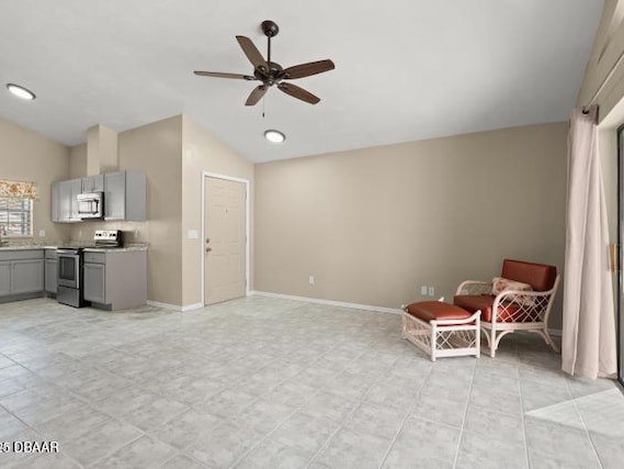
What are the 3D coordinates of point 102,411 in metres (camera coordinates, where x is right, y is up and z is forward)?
(-1.41, -1.19, 2.21)

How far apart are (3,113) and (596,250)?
8.63 meters

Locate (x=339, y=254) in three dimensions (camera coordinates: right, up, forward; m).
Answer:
(0.46, -0.33, 5.35)

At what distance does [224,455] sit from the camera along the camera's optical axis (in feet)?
5.84

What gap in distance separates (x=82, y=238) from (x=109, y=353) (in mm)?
4171

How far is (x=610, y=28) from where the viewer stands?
7.58 ft

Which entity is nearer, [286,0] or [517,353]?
[286,0]

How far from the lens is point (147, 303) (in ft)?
17.6

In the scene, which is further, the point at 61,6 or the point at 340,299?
the point at 340,299

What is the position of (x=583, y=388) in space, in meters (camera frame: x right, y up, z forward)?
(2.15, -1.21, 2.52)

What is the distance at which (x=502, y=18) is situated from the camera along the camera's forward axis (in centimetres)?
262

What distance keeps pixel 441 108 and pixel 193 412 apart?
399 cm

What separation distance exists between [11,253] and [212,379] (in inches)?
206

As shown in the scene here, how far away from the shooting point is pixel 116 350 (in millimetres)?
3334

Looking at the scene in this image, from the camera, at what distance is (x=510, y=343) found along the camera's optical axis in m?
3.56

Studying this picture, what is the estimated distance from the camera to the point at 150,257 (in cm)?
533

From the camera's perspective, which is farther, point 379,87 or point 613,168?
point 379,87

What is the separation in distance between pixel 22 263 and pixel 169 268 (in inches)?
113

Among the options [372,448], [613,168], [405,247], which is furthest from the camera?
[405,247]

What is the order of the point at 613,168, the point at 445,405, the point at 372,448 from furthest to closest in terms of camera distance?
1. the point at 613,168
2. the point at 445,405
3. the point at 372,448

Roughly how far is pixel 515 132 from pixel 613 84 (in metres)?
1.83

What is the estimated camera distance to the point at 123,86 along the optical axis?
14.3 feet

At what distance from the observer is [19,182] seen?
6.13 m
